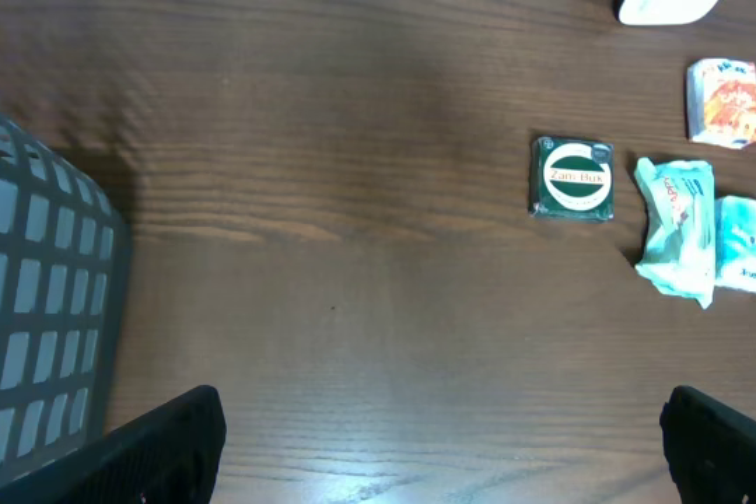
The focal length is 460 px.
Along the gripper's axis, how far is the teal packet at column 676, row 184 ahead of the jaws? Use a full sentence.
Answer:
The remaining forward travel before the fingers are even with the teal packet at column 676, row 184 is 11.3 inches.
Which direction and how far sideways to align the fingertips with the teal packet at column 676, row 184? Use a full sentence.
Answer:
The lateral move that lines the hand up with the teal packet at column 676, row 184 is 7.7 inches to the right.
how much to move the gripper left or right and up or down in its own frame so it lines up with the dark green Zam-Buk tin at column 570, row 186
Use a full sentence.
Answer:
The alignment correction needed for the dark green Zam-Buk tin at column 570, row 186 in the gripper's frame is 4.1 inches to the right and 1.5 inches down.
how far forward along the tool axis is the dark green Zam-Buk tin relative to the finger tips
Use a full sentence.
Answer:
In the pointing direction, the distance still to close between the jaws and the dark green Zam-Buk tin is 10.9 inches.
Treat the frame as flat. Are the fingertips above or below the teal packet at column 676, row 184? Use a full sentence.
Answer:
The fingertips appear below the teal packet at column 676, row 184 in the frame.
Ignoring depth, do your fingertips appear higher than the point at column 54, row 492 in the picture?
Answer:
Yes.
